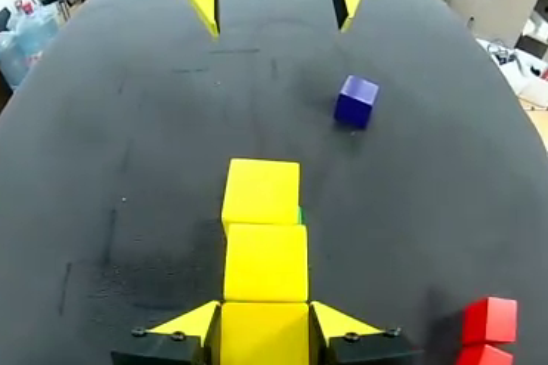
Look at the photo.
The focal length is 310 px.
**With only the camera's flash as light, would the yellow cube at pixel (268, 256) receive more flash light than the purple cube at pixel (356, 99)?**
yes

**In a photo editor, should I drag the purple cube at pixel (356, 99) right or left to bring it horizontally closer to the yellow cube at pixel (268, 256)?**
left

